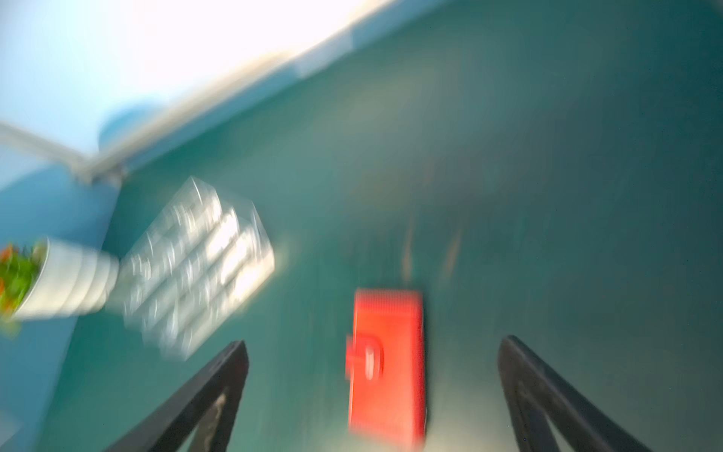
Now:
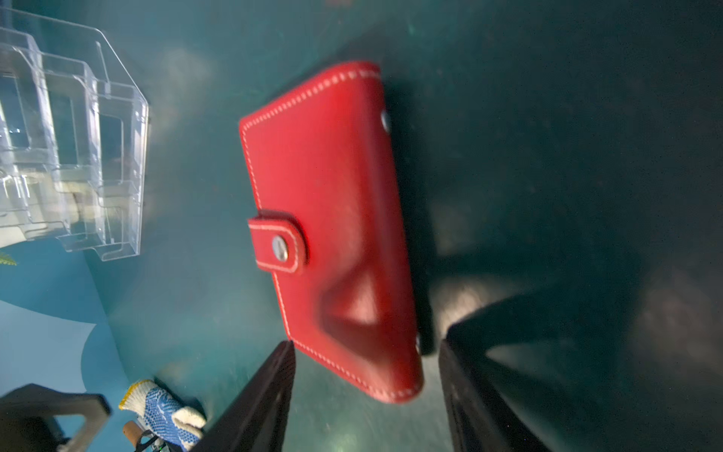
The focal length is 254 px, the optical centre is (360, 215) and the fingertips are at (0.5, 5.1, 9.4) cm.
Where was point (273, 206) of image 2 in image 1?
[368, 332]
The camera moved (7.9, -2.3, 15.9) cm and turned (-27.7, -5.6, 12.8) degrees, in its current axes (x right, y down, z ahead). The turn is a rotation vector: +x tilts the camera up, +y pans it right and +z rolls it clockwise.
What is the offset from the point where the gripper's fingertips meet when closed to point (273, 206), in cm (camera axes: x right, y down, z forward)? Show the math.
In image 1: (368, 332)
Lens distortion: small
Corrected for the turn = (368, 332) rotated by (27.7, 5.6, -12.8) degrees = (402, 196)
Shift in x = 402 − 273 = 129 px
Pixels from centre = 402 − 360 = 42 px
Depth = (focal length × move right − pixels from centre × move ahead) ÷ shift = (254 × 7.9 − 42 × 15.9) ÷ 129 = (2006.6 − 667.8) ÷ 129 = 1338.8 ÷ 129 = 10.4 cm
Right of the camera = (x − centre x) × depth ÷ focal length = (273 − 360) × 10.4 ÷ 254 = -3.6 cm
Down from the camera = (y − centre y) × depth ÷ focal length = (206 − 215) × 10.4 ÷ 254 = -0.4 cm
Offset = (right, down, depth) − fingertips = (-3.6, -0.4, 10.4) − (0.5, 5.1, 9.4) = (-4.1, -5.5, 1.0) cm
Is that point where the fingertips would close? no
